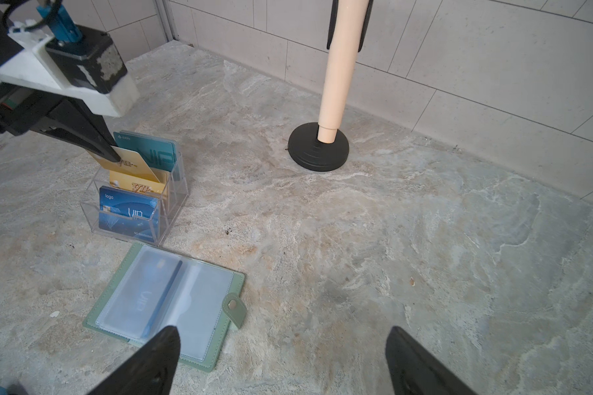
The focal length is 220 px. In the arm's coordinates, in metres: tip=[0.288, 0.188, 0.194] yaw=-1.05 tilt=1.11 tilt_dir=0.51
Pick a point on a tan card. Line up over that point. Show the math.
Tan card: pixel (136, 168)
Spot straight below the gripper: (270, 371)
Offset right in the picture: about -0.180 m
Offset up in the picture: about 0.203 m
Picture right, in the arm's axes = (cos(yaw), sin(yaw)) = (cos(-1.05), sin(-1.05)) = (0.498, -0.867)
Picture up, in the arm's axes = (-sin(yaw), cos(yaw)) = (0.867, 0.498)
Move = offset right * picture right + offset up * picture up = -0.180 * (0.498, -0.867) + 0.203 * (0.867, 0.498) = (0.086, 0.257) m
Target = tip + move = (0.288, 0.188) + (0.086, 0.257) = (0.374, 0.445) m
Distance to move = sqrt(0.086^2 + 0.257^2) = 0.271 m
Lined up before the move (within 0.02 m)? 0.271 >= 0.02, so no
